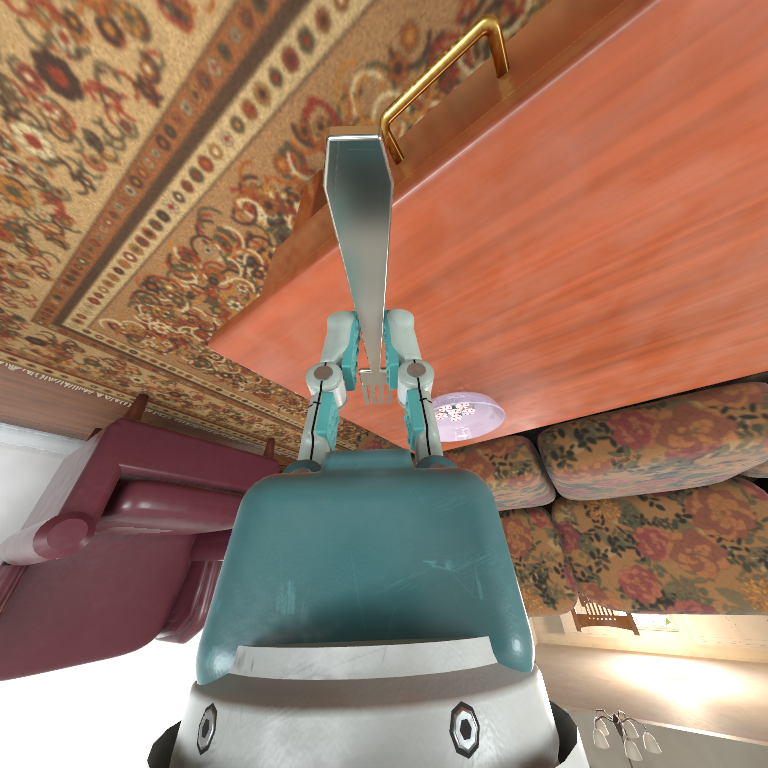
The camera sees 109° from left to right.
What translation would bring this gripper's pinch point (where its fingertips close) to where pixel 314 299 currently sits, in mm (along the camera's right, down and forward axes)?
(-59, -60, 134)

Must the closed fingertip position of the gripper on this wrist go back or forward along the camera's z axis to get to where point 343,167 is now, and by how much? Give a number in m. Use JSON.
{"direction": "back", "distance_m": 0.054}

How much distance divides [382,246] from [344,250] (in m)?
0.01

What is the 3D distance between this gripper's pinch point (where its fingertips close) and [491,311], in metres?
0.20

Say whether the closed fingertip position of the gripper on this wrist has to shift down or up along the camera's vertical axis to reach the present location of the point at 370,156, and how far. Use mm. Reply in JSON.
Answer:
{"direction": "up", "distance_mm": 33}

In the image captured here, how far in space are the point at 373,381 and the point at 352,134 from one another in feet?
0.44

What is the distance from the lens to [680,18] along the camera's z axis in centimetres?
12.7

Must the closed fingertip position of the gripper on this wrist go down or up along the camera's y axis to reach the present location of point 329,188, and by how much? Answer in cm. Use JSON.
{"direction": "up", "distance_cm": 3.0}

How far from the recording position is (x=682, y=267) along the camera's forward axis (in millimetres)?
240

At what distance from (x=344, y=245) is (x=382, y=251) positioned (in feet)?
0.04

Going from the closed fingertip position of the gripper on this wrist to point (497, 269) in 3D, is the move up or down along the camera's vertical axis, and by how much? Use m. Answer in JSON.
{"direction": "up", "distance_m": 0.080}

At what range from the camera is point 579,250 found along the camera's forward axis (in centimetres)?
22.2

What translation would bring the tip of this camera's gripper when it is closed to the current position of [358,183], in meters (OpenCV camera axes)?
(-0.001, -0.031, -0.051)

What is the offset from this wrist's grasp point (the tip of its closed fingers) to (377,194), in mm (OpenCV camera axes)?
(4, -30, -48)

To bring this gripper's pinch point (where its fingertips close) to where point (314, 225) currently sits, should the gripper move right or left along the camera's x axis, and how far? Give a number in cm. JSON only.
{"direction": "left", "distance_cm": 7.2}

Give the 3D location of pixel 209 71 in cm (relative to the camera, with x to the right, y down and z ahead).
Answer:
(-26.0, -46.6, 40.5)

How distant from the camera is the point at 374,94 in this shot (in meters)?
0.43

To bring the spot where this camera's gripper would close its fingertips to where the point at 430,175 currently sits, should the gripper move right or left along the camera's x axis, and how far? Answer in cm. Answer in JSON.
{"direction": "right", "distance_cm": 3.6}

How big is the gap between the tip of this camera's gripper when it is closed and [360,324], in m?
0.01

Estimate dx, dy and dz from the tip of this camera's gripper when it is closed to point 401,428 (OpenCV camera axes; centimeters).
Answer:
(3.8, 10.2, 38.7)
